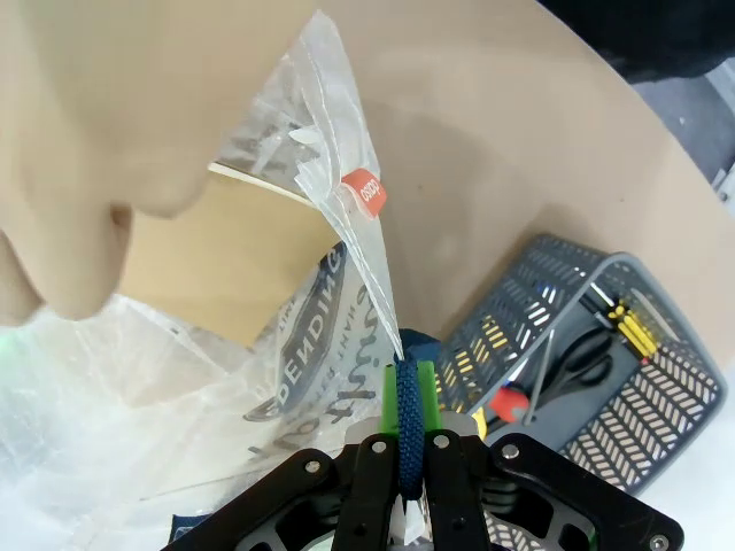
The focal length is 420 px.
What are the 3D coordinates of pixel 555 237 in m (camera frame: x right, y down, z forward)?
(0.161, -0.041, 0.319)

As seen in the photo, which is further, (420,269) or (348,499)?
(420,269)

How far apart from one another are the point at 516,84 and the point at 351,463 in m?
0.337

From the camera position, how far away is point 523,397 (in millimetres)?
375

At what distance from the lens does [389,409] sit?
0.114 m

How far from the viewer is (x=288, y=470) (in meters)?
0.091

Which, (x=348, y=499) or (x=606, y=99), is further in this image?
(x=606, y=99)

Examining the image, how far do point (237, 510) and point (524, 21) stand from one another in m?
0.396

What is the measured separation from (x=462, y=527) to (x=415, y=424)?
0.038 metres

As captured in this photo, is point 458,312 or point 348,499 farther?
point 458,312

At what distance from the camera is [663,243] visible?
0.335 metres

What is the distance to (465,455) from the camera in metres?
0.094

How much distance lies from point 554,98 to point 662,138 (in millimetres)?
121

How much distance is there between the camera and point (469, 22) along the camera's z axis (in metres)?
0.304

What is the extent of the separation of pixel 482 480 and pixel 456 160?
11.68 inches

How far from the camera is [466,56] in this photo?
313 millimetres

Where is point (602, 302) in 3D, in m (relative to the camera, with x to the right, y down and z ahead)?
(0.229, 0.014, 0.350)

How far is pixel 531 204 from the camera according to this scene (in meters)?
0.341

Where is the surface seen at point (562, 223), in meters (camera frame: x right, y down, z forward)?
(0.181, -0.057, 0.342)

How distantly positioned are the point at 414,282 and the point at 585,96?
233mm

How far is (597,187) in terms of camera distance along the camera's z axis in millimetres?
330
